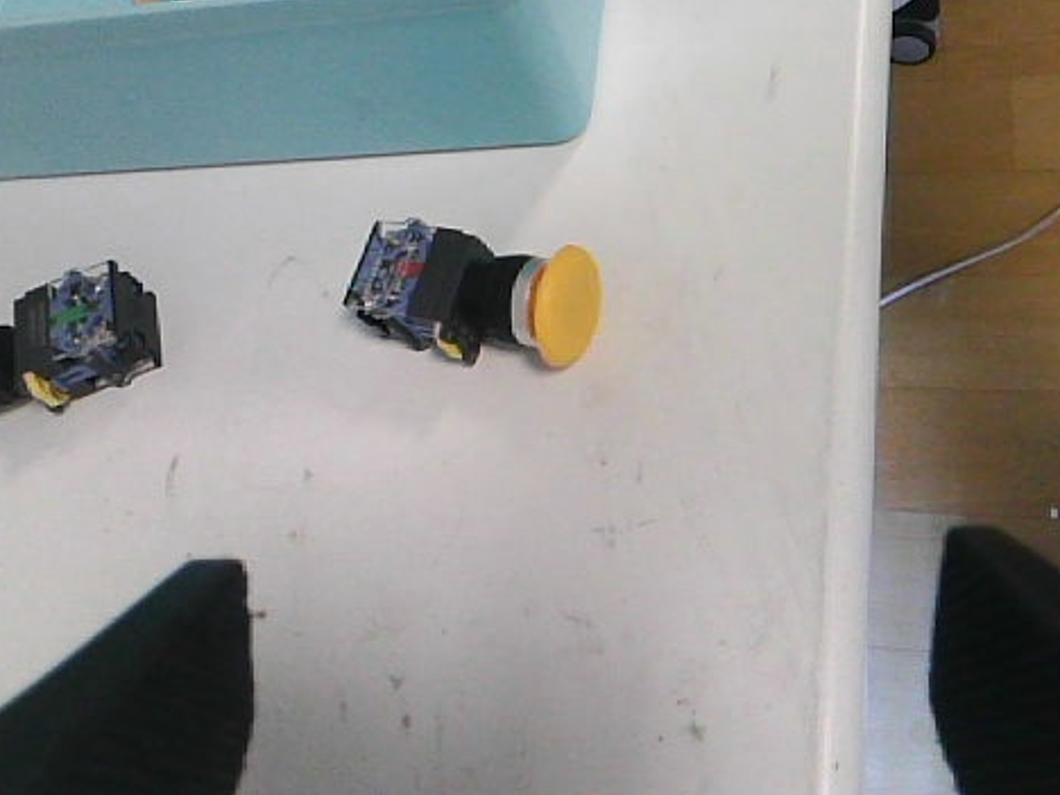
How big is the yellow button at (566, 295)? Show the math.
Actual span ≈ 3.5 cm
Endpoints: (566, 248), (566, 365)
Span in the image = 365 - 248 = 117 px
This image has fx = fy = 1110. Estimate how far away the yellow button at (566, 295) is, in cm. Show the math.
Depth = focal length * actual span / span in the image = 1110 * 3.5 / 117 = 33.2 cm
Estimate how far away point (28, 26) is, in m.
0.32
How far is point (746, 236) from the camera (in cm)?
33.8
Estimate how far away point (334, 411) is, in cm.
34.9
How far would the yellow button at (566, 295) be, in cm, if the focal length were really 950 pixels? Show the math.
Depth = focal length * actual span / span in the image = 950 * 3.5 / 117 = 28.4 cm
